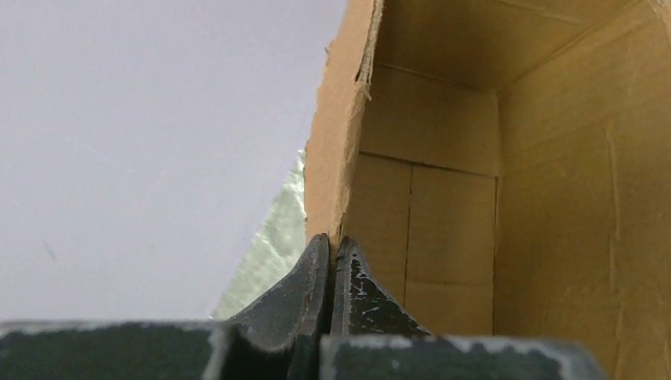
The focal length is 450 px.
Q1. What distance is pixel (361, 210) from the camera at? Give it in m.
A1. 0.280 m.

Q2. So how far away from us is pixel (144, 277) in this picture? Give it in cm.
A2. 49.3 cm.

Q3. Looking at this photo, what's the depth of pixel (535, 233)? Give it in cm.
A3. 26.1 cm.

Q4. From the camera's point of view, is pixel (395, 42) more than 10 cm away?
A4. Yes.

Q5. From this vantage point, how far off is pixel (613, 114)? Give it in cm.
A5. 22.1 cm.

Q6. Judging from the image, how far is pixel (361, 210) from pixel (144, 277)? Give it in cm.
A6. 31.7 cm.

